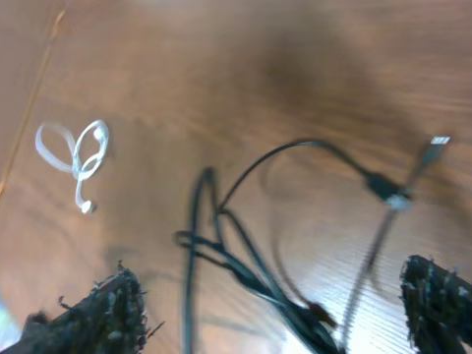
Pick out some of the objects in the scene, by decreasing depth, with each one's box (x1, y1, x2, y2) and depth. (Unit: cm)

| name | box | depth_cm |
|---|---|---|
| white cable | [35, 120, 109, 213] | 59.2 |
| black cable | [174, 141, 409, 354] | 30.8 |

